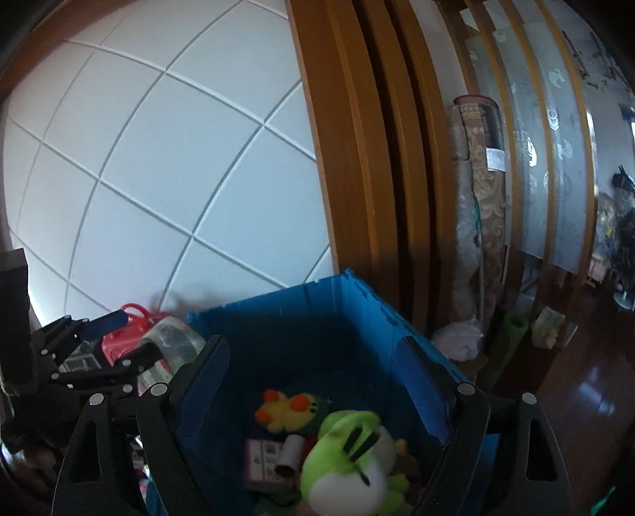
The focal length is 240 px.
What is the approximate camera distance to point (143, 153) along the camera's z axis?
571 mm

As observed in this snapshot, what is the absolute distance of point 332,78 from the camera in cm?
55.8

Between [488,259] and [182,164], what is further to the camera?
[488,259]

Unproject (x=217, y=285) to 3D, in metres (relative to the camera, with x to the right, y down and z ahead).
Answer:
(-0.324, 0.051, 0.791)

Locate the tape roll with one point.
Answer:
[175, 341]

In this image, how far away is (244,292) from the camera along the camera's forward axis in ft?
2.71

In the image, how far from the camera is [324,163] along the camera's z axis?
64.9 cm

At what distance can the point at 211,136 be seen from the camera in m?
0.63

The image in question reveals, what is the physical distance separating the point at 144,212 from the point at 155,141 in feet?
0.77

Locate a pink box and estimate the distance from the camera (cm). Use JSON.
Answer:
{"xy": [262, 461], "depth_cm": 36.4}

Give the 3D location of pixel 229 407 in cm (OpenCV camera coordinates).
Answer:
(-19.4, 31.8, 48.4)

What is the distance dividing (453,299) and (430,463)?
80.9cm

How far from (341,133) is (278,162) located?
0.22 m

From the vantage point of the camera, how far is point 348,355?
64.1cm

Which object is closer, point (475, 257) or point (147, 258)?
point (147, 258)

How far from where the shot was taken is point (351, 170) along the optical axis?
67.6cm

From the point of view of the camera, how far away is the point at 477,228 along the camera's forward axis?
0.83 metres

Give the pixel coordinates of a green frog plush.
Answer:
[353,453]

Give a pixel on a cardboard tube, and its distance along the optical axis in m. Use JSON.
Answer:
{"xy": [290, 457], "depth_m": 0.365}

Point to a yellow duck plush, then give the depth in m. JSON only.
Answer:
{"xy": [286, 409], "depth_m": 0.485}

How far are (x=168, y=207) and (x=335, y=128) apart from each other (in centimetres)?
56.5
